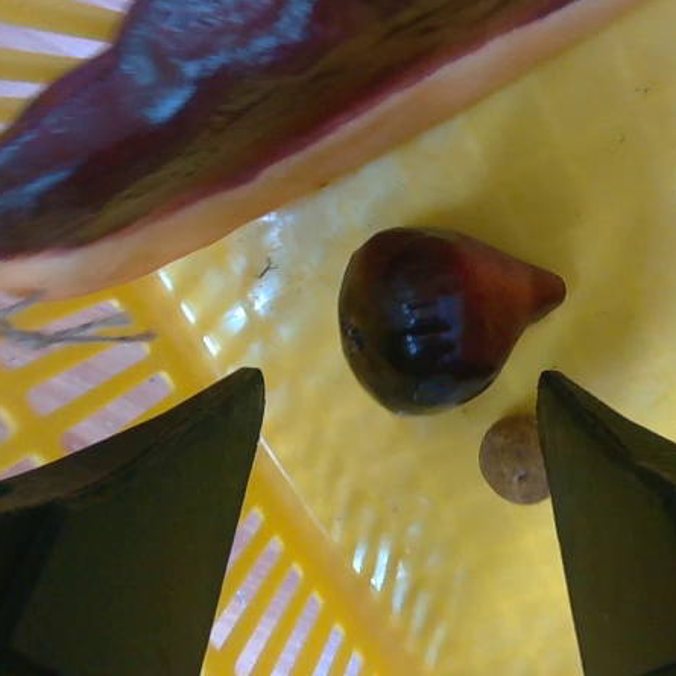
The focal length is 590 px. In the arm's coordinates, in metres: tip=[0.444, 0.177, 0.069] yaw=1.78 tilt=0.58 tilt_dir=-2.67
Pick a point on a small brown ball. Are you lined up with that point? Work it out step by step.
Small brown ball: at (514, 459)
Spot straight below the gripper: (398, 384)
Offset right in the picture ≈ 0.030 m
Offset up in the picture ≈ -0.033 m
Picture right, in the arm's axes = (cos(yaw), sin(yaw)) = (cos(1.78), sin(1.78)) = (-0.208, 0.978)
Picture up, in the arm's axes = (-sin(yaw), cos(yaw)) = (-0.978, -0.208)
Move = offset right × picture right + offset up × picture up = 0.030 × (-0.208, 0.978) + (-0.033) × (-0.978, -0.208) = (0.026, 0.036) m
Target = tip + move = (0.444, 0.177) + (0.026, 0.036) = (0.470, 0.213) m
Length of the move = √(0.026² + 0.036²) = 0.044 m
Lined up (within 0.02 m)? 0.044 ≥ 0.02, so no
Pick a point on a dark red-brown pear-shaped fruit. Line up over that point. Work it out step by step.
Dark red-brown pear-shaped fruit: at (429, 318)
Spot straight below the gripper: (398, 384)
Offset right in the picture ≈ 0.008 m
Offset up in the picture ≈ 0.020 m
Picture right, in the arm's axes = (cos(yaw), sin(yaw)) = (cos(1.78), sin(1.78)) = (-0.208, 0.978)
Picture up, in the arm's axes = (-sin(yaw), cos(yaw)) = (-0.978, -0.208)
Move = offset right × picture right + offset up × picture up = 0.008 × (-0.208, 0.978) + 0.020 × (-0.978, -0.208) = (-0.021, 0.004) m
Target = tip + move = (0.444, 0.177) + (-0.021, 0.004) = (0.423, 0.181) m
Length of the move = √((-0.021)² + 0.004²) = 0.021 m
Lined up before the move (within 0.02 m)? 0.021 ≥ 0.02, so no
